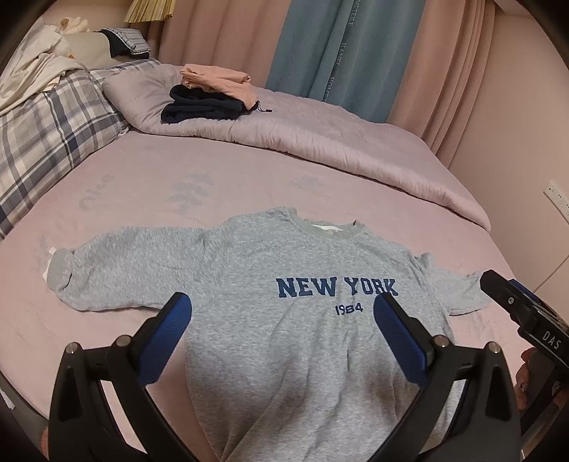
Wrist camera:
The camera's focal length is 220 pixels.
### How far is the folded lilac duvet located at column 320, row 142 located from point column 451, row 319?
22.6 inches

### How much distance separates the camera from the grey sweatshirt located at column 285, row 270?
12.6 inches

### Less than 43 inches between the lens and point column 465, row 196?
yes

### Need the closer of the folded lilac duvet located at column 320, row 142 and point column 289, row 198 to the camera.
point column 289, row 198

